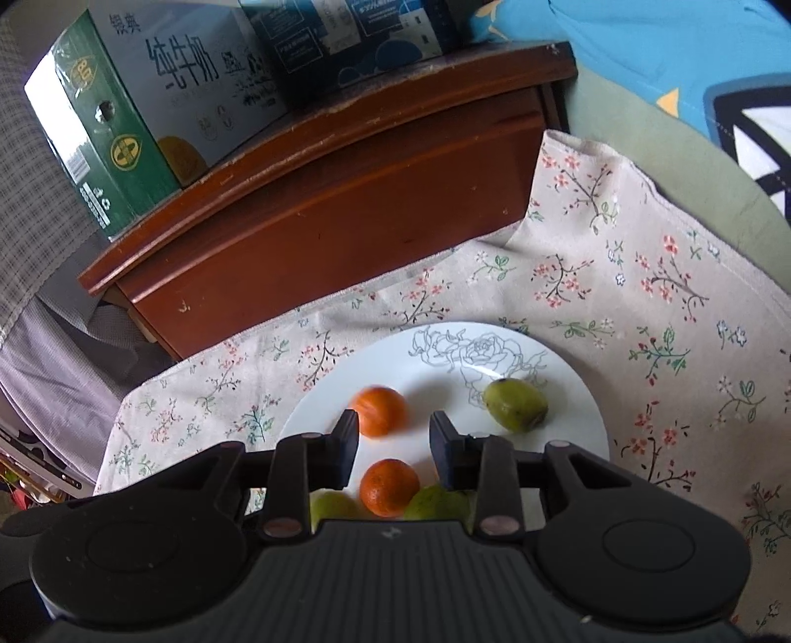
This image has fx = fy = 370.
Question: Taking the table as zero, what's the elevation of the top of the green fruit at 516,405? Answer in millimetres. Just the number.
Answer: 27

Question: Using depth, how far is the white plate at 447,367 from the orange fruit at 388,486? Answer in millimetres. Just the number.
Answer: 94

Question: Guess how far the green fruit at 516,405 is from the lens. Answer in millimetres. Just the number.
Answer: 179

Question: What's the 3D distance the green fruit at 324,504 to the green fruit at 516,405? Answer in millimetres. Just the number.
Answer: 112

